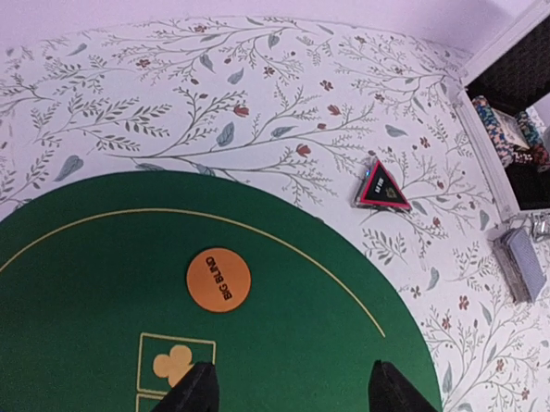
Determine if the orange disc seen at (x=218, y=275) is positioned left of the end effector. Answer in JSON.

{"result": true}

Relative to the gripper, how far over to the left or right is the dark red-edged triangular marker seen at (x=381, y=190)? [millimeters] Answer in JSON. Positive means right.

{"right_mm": 86}

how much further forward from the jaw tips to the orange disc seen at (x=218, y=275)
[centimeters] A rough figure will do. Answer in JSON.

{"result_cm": 13}

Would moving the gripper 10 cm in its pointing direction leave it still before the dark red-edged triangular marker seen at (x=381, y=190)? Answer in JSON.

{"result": true}

